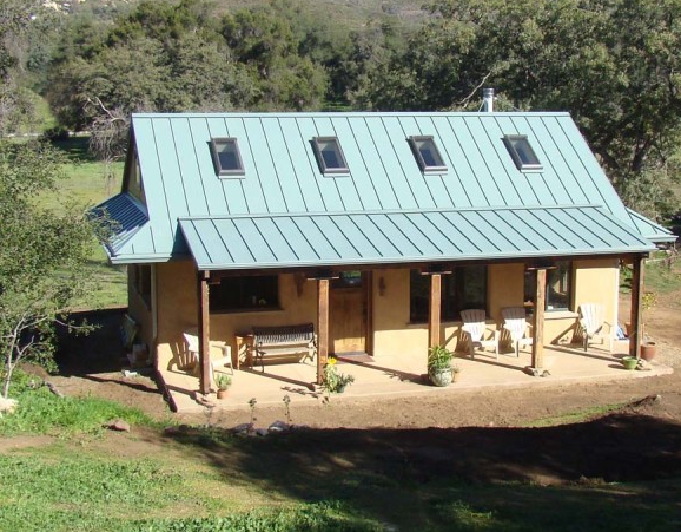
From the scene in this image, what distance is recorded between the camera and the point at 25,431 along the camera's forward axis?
1215 cm

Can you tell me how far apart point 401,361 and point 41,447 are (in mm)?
7884

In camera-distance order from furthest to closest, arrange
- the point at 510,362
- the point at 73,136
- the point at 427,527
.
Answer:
the point at 73,136 → the point at 510,362 → the point at 427,527

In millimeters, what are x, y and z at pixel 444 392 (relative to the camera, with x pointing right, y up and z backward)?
(1802, -2179, -15834)

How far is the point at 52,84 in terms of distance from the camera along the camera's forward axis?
198ft

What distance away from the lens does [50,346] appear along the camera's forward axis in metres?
13.6

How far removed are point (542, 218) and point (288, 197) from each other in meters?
4.95

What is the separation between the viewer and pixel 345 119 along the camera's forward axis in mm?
19140

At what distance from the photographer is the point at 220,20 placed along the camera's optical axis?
66434 mm

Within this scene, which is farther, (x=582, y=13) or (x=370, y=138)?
(x=582, y=13)

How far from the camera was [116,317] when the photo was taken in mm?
21623

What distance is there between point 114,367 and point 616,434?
30.6 feet

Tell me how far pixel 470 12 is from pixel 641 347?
775 inches

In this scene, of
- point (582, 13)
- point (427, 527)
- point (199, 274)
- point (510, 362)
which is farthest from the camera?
point (582, 13)

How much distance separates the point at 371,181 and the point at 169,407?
606 centimetres

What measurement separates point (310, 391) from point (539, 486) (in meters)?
5.51

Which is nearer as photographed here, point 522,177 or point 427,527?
point 427,527

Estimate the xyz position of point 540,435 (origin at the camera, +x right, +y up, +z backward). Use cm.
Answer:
(286, -243, -1311)

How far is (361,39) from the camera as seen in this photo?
7175 centimetres

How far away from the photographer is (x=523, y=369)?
16977mm

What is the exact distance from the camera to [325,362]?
15.7m

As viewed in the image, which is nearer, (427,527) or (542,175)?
(427,527)

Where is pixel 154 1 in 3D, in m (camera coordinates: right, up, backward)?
(-13.37, 19.01, -65.84)
